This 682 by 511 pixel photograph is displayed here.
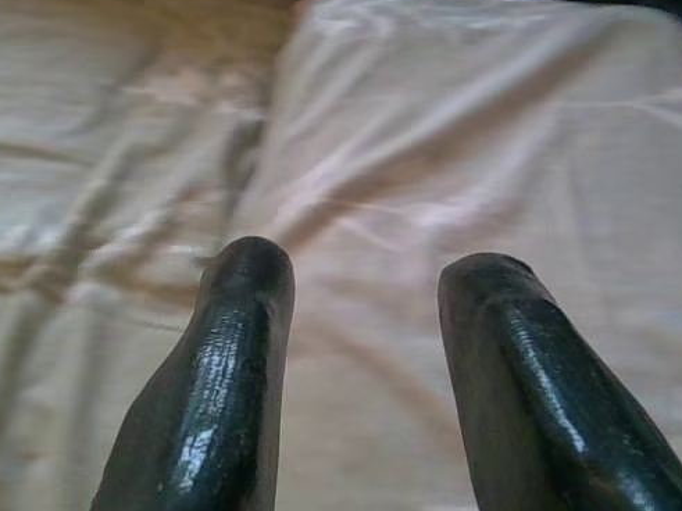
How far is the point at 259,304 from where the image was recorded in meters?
0.07

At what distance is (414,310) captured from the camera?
28.2 centimetres

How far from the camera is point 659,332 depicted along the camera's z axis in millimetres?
287

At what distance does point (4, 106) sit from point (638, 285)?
473 millimetres

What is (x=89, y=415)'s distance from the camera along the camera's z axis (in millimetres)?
322

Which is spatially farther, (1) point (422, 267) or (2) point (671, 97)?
(2) point (671, 97)

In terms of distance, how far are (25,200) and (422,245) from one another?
0.944 feet

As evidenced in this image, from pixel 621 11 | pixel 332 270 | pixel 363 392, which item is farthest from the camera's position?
pixel 621 11

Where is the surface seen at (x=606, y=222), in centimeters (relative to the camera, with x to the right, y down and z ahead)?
(15.6, -1.9, 33.2)

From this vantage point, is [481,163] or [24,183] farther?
[24,183]

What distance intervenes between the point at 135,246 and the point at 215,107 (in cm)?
15.6

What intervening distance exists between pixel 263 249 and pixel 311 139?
0.28m

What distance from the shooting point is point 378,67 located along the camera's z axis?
401 millimetres

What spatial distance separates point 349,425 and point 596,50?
0.36 m

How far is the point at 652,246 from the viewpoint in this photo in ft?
1.06

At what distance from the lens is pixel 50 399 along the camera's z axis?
0.32 metres

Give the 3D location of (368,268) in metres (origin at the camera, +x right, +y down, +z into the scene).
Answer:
(0.015, 0.007, 0.295)

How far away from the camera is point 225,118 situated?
0.47m

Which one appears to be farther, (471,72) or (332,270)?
(471,72)

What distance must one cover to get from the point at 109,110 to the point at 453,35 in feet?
0.94

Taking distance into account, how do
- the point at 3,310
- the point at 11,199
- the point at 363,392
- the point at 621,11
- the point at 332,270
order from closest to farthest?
the point at 363,392 < the point at 332,270 < the point at 3,310 < the point at 11,199 < the point at 621,11

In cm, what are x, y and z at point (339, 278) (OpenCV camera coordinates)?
(-0.1, 1.2, 29.0)

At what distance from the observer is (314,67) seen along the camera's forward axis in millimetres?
413
